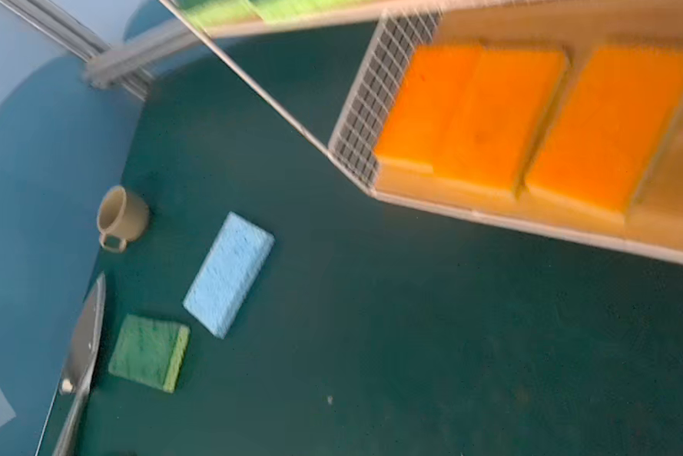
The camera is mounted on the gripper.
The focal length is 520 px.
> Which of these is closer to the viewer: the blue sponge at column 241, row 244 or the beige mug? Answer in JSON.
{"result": "blue sponge"}
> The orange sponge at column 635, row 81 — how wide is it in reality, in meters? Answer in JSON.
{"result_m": 0.070}
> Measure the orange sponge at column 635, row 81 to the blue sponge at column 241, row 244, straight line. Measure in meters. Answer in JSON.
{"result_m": 0.397}
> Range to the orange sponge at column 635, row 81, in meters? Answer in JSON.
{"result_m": 0.368}
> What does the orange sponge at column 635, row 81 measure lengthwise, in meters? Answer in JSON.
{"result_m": 0.120}
